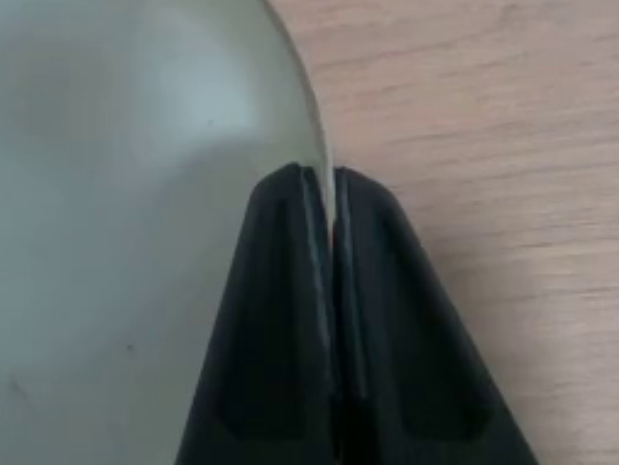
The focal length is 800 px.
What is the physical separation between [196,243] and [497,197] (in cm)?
6.0

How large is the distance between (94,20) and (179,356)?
68 mm

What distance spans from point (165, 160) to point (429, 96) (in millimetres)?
57

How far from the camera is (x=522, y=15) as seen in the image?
174 mm

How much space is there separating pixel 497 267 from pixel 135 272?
0.069 m

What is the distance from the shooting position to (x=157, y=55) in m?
0.155

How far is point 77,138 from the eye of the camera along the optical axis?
6.15 inches

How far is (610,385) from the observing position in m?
0.147

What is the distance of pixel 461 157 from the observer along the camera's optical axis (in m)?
0.163

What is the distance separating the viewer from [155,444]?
0.480 ft

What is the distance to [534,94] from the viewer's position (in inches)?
6.59

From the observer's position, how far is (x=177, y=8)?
0.505 ft

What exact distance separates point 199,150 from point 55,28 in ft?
0.128

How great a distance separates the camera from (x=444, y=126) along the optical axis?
0.545 feet

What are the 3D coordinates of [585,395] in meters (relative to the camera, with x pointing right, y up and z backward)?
(0.049, -0.029, -0.147)

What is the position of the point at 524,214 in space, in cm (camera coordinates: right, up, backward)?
(4.2, 0.4, -15.9)

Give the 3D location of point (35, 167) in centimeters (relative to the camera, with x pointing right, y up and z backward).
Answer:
(-5.5, 1.3, -15.6)

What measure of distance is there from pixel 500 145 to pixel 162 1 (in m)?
0.073
